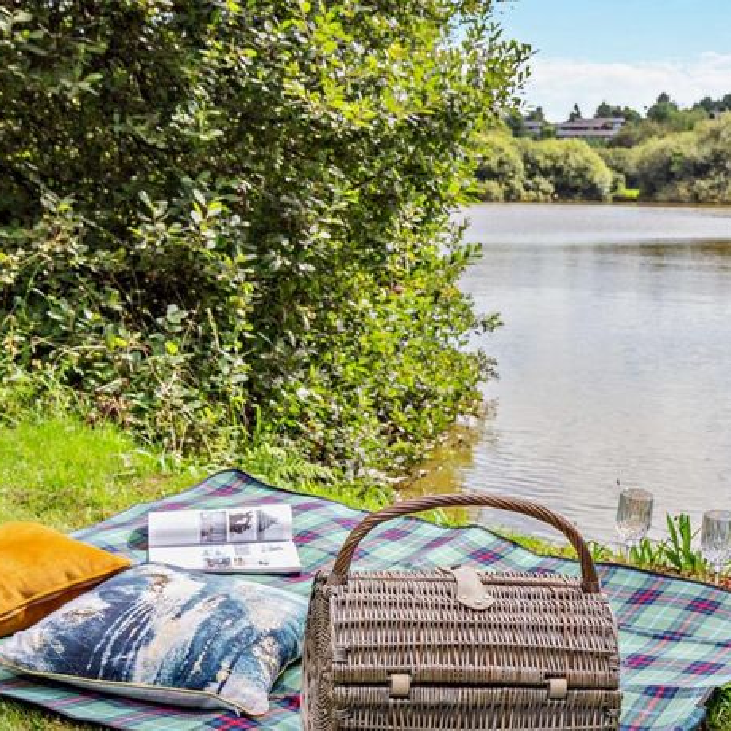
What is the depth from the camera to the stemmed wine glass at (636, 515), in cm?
300.8
